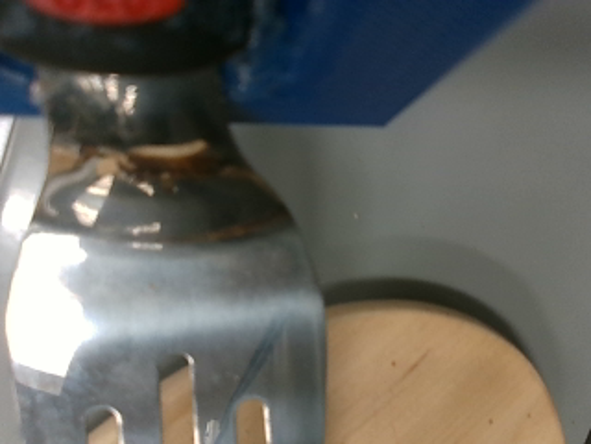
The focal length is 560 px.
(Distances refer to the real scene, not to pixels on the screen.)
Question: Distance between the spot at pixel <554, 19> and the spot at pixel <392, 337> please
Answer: approx. 9.1 centimeters

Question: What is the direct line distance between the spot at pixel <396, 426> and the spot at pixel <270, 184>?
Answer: approx. 6.5 centimeters

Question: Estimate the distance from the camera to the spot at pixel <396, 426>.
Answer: approx. 13.5 centimeters

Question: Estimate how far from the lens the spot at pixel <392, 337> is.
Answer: approx. 13.1 centimeters

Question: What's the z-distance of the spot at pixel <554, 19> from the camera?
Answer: approx. 14.5 centimeters

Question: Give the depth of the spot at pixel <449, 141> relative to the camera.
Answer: approx. 14.6 centimeters

